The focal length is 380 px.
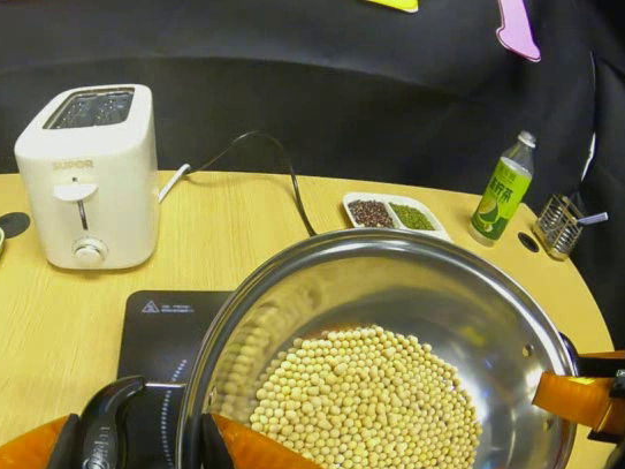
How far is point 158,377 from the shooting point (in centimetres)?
20.4

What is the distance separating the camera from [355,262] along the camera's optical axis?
0.749 feet

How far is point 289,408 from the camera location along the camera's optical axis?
19.0 centimetres

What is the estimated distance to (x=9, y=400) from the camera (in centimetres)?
17.8

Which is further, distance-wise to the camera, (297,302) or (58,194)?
(58,194)

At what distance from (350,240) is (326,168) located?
486 mm

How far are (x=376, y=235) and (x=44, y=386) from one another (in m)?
0.272

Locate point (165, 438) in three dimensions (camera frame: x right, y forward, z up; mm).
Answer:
(-74, 171, -135)

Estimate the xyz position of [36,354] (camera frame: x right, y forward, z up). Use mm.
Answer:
(-215, 219, -112)

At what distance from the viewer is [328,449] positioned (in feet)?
0.576

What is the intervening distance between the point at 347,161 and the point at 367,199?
6.90 inches

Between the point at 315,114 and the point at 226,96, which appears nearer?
the point at 226,96

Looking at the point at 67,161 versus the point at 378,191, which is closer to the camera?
the point at 67,161

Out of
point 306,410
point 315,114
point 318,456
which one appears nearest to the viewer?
point 318,456

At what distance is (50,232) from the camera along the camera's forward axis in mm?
267

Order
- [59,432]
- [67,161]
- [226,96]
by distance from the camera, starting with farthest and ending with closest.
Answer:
[226,96] → [67,161] → [59,432]

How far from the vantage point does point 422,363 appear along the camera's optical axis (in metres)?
0.244

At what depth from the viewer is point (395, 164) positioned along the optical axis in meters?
0.734

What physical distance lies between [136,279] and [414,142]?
60.9 centimetres

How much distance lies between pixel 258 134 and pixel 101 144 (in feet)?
1.256

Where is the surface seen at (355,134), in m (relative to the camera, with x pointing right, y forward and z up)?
(0.091, 0.662, 0.204)

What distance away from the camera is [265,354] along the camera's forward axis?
0.203 meters

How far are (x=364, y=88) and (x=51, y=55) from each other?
51.0cm
